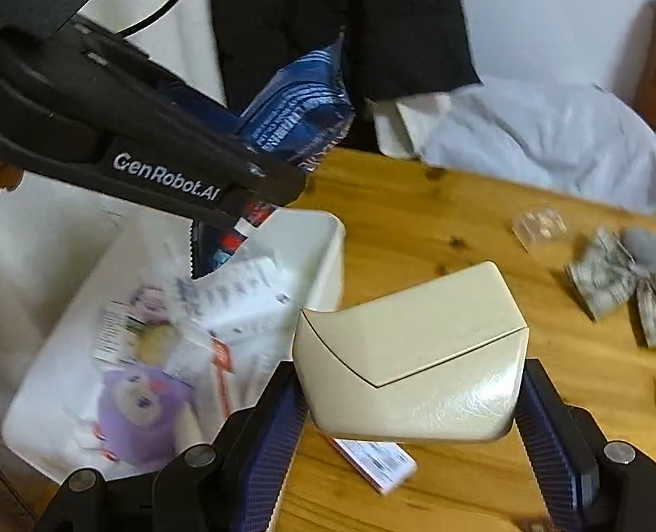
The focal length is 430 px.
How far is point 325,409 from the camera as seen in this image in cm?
10.5

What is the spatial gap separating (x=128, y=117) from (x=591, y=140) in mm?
840

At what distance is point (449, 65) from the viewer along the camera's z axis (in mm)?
628

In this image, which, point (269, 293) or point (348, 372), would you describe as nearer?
point (348, 372)

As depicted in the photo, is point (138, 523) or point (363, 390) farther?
point (363, 390)

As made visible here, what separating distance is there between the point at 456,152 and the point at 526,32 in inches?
18.69

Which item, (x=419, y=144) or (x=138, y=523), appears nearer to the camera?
(x=138, y=523)

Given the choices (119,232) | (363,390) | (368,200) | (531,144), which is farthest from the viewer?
(531,144)

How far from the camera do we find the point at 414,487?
30.6cm

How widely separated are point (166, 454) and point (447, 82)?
2.120ft

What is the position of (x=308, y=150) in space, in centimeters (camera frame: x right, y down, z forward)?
(-0.9, -4.8, 17.8)

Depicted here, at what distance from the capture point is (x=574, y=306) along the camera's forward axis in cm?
40.5

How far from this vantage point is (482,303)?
0.354 ft

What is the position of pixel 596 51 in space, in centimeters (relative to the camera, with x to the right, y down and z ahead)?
(65.1, -55.0, 83.9)

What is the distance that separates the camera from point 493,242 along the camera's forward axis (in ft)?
1.599

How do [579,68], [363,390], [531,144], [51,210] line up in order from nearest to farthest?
[363,390], [51,210], [531,144], [579,68]

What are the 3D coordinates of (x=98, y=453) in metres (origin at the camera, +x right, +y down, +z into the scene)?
(-0.216, 0.166, 0.329)

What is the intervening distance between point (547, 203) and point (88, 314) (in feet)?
1.882

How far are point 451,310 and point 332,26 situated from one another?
64.1 centimetres

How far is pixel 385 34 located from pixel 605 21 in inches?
25.60

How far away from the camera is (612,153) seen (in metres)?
0.668

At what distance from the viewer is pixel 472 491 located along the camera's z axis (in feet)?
0.969

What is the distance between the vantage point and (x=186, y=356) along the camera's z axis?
0.364 metres
